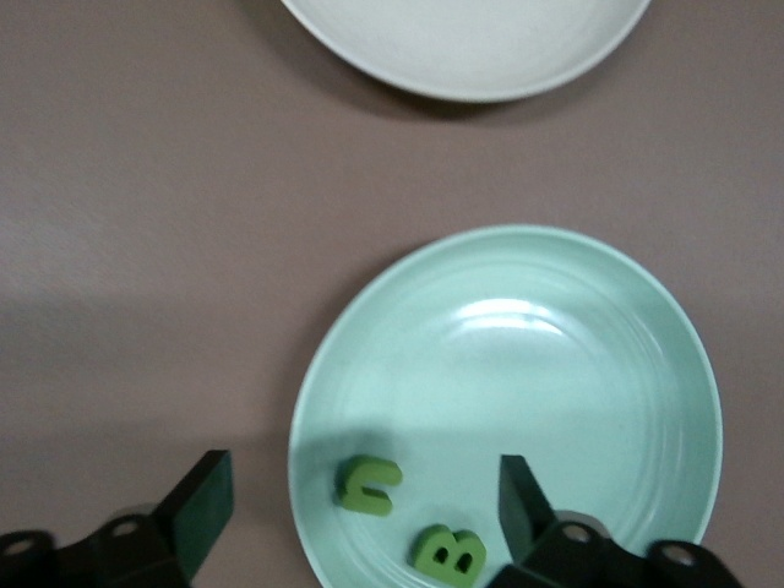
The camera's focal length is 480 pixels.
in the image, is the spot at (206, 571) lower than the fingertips Yes.
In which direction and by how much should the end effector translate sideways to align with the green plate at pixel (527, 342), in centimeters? Approximately 7.4 centimeters to the right.
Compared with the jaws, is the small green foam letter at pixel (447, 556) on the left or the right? The answer is right.
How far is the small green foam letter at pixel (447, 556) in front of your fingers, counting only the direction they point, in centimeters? 4.7 centimeters or so.
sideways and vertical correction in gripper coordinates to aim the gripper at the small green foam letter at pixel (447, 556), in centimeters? Shift 3.4 centimeters to the right and 6.0 centimeters down.
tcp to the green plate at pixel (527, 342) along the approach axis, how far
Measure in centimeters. About 6.8 centimeters, forward only.
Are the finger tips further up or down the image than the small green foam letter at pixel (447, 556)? The finger tips are further up in the image.
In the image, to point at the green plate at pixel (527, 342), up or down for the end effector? Up, in the image.
